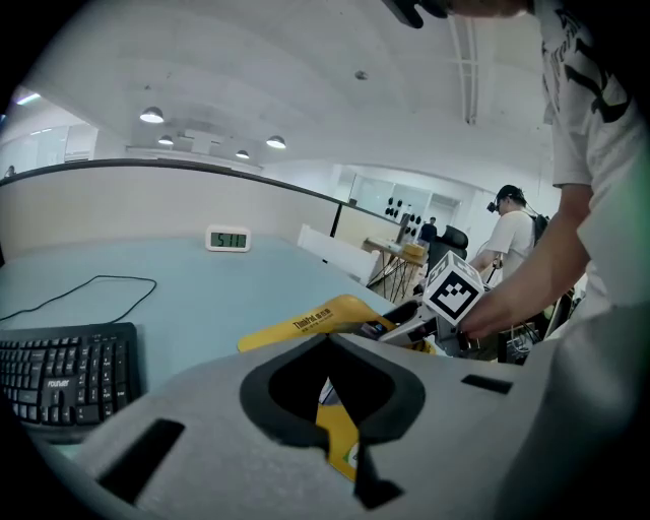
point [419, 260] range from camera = 53.0 in.
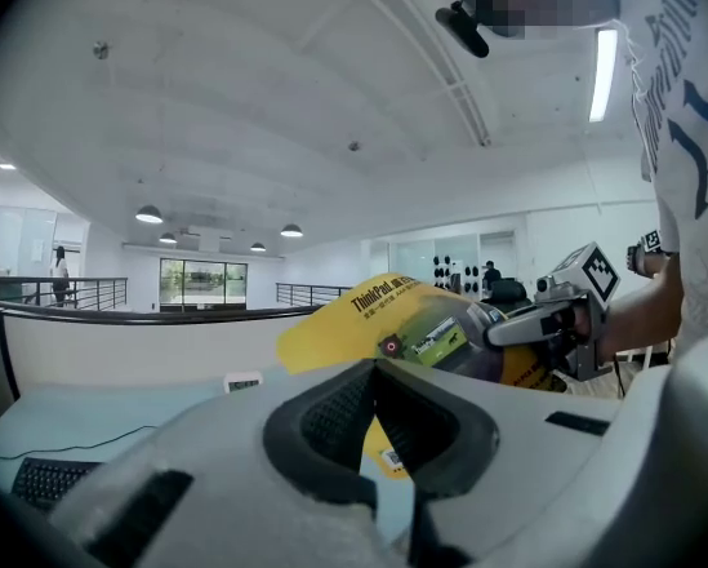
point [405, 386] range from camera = 3.1 in.
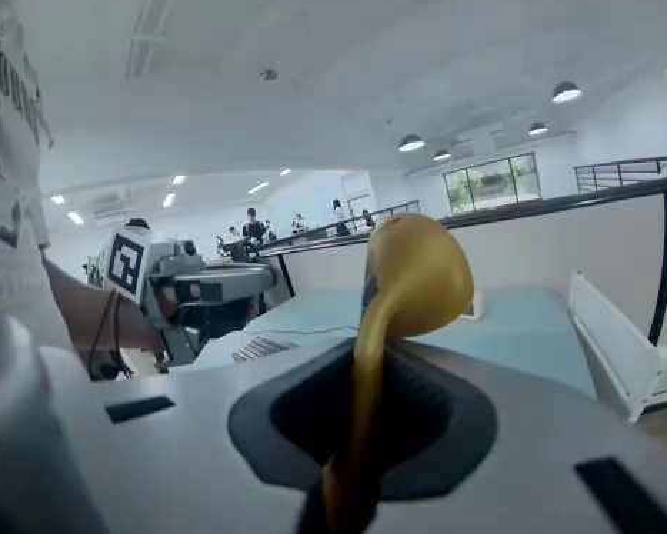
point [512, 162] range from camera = 173.3 in.
